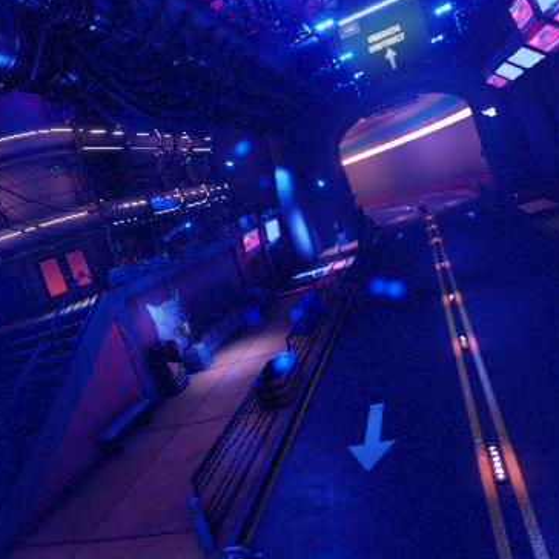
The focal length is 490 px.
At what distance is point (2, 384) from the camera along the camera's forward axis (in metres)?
17.4

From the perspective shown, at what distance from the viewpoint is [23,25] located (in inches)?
395

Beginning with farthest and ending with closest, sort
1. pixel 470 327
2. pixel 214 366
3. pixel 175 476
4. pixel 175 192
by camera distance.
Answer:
1. pixel 175 192
2. pixel 214 366
3. pixel 470 327
4. pixel 175 476

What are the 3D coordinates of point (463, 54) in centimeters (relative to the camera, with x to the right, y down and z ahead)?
(1503, -1865, 3967)

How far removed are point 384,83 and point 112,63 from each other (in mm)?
33508

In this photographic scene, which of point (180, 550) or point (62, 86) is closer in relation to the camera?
point (180, 550)

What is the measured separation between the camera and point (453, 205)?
157ft

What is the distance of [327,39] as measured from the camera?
41.8 m

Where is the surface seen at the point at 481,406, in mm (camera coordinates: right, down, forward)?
(4639, 2863, 11871)

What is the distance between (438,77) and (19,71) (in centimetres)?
3784

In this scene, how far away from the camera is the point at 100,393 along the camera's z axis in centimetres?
1625

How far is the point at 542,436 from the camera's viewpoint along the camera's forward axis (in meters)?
10.1

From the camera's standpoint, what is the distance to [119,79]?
13532 millimetres

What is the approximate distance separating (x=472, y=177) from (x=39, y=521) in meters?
52.3

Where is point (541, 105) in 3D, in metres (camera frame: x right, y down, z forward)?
(20.07, -13.57, 37.68)

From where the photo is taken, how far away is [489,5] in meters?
28.1

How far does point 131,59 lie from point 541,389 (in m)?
13.6

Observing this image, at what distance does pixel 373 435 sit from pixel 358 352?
5795 mm

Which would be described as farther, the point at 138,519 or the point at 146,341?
the point at 146,341

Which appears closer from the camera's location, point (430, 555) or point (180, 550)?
point (430, 555)

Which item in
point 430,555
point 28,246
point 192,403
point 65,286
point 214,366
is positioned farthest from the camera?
point 65,286

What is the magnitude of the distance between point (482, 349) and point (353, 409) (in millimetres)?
4278

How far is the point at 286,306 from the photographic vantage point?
1100 inches
